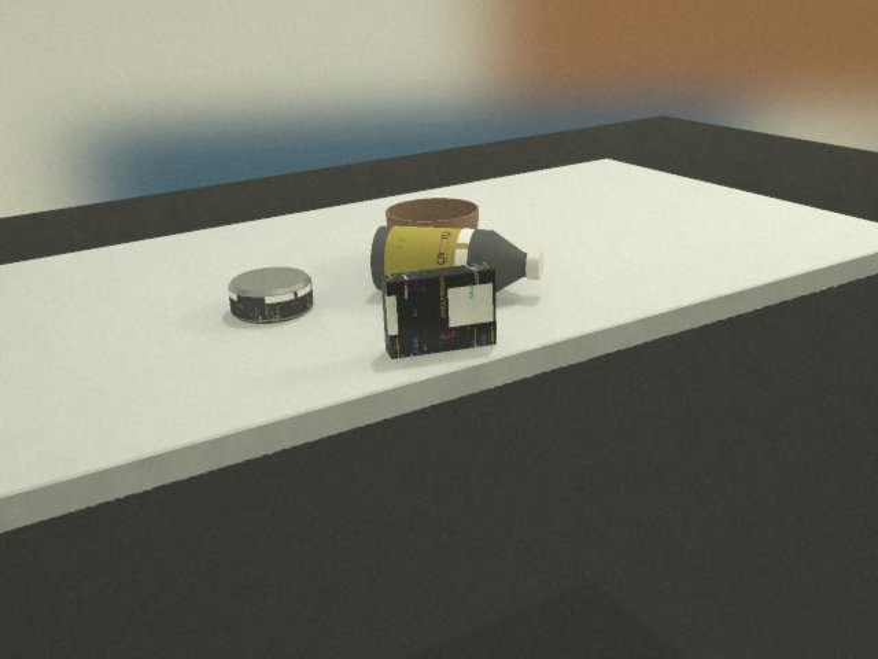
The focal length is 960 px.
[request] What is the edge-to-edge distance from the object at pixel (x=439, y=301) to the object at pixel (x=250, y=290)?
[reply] 0.129 metres.
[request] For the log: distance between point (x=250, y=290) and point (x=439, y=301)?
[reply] 0.211 metres.
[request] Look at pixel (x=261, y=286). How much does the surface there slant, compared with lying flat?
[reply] 2 deg.
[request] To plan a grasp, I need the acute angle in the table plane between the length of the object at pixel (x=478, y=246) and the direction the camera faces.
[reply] 73 deg.
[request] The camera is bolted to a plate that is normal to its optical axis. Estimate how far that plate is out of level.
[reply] 68 deg.
